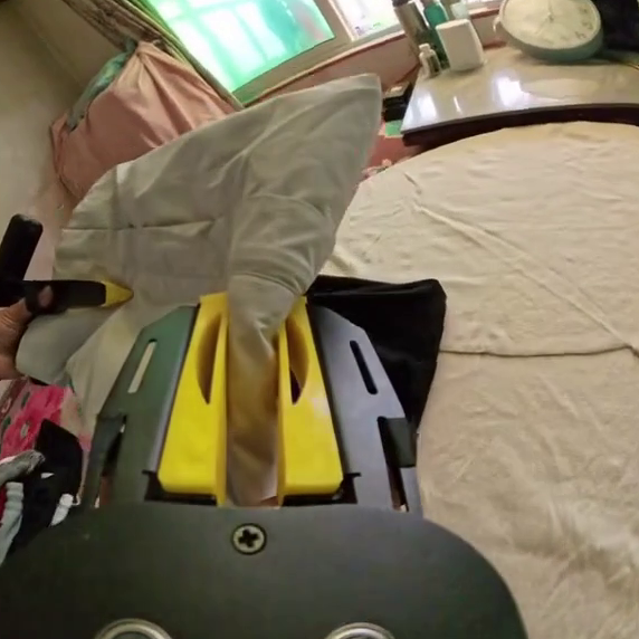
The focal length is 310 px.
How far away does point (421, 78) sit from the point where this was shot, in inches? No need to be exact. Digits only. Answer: 33
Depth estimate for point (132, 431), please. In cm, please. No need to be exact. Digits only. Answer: 6
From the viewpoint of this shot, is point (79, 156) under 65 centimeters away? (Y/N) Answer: N
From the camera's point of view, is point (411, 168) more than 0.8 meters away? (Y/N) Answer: N
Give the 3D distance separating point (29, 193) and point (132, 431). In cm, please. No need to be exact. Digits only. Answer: 227
